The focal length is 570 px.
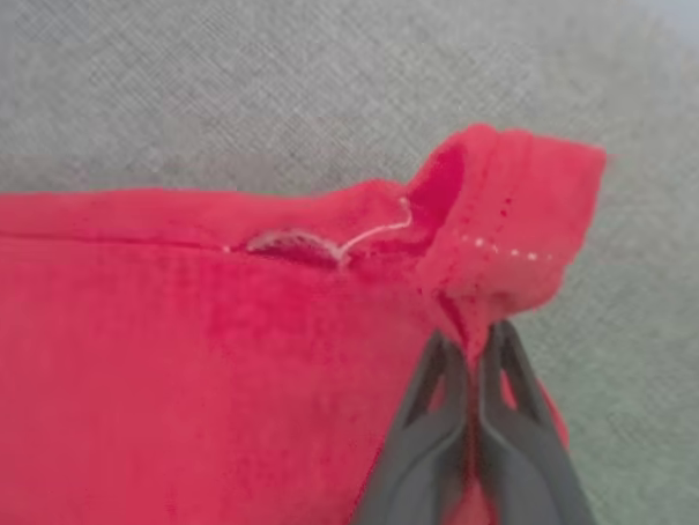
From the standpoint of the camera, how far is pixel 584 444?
157 millimetres

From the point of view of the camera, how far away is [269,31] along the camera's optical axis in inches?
7.21

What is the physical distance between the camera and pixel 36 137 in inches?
7.16

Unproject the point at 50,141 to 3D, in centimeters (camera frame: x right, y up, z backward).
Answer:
(-8.5, 3.5, -18.1)

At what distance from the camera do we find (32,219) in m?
0.18

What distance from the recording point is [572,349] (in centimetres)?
16.1

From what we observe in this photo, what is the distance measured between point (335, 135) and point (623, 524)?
0.458 feet

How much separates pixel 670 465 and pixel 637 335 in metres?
0.04

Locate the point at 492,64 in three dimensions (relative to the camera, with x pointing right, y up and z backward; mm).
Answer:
(46, 64, -177)

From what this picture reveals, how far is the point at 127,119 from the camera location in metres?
0.18

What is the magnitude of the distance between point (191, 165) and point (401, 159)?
0.200 feet

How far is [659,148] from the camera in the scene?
0.17 meters

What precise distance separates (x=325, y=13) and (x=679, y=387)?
15.9 centimetres

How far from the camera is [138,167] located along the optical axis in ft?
0.58

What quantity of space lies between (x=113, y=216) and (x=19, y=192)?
0.107 feet

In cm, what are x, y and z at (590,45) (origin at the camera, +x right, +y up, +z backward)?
(7.9, 7.2, -17.6)

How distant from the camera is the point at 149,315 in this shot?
0.17 m
